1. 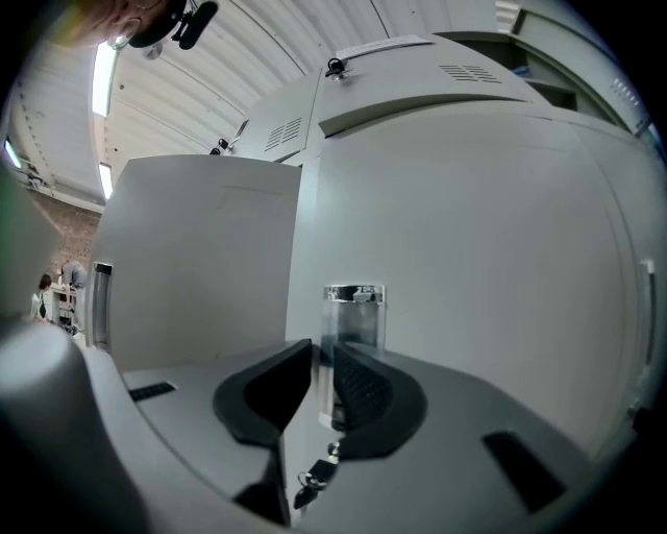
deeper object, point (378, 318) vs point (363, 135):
point (363, 135)
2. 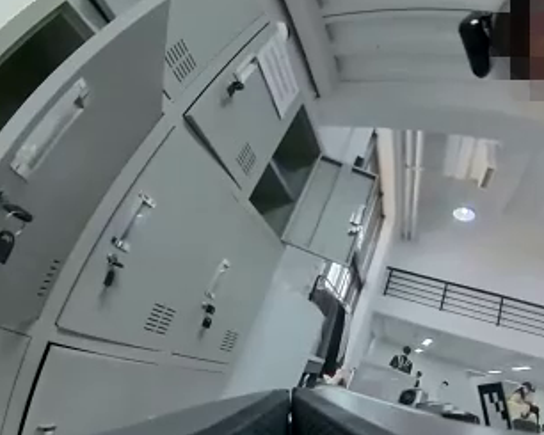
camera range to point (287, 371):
1.03 metres
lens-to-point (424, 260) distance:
5.29 metres
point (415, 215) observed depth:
5.18 metres
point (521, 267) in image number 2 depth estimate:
4.45 metres
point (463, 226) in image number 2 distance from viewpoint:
5.06 metres
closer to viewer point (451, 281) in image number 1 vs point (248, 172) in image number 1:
point (451, 281) in image number 1
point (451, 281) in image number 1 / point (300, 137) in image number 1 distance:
0.26 metres
